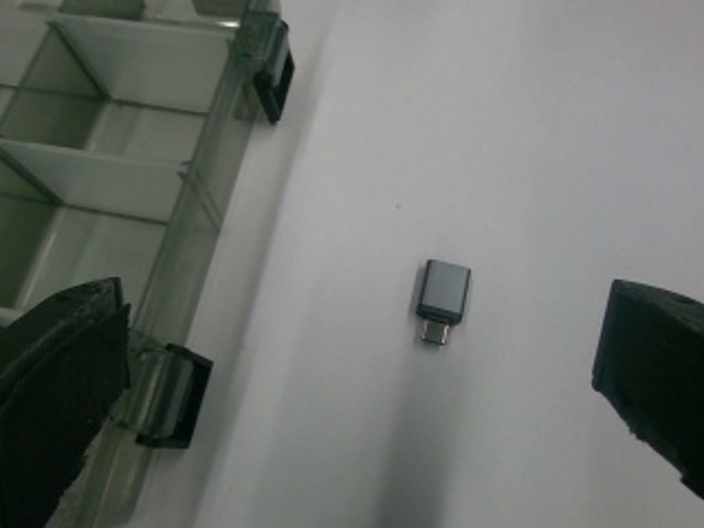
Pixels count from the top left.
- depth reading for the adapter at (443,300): 15.5 centimeters
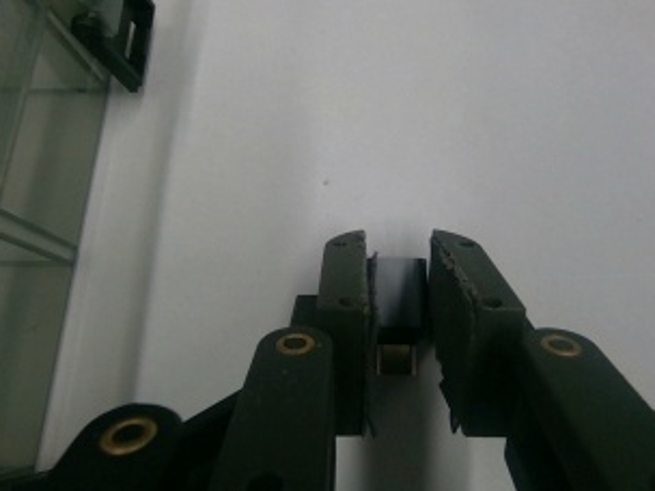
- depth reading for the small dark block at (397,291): 9.0 centimeters
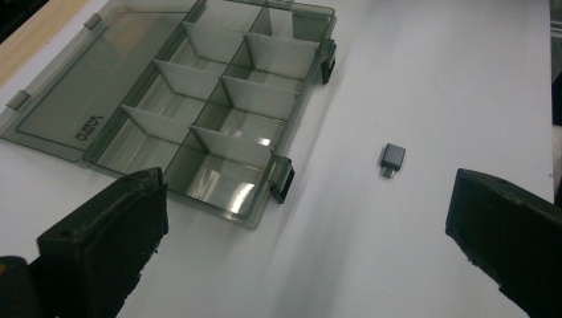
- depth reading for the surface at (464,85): 25.2 centimeters
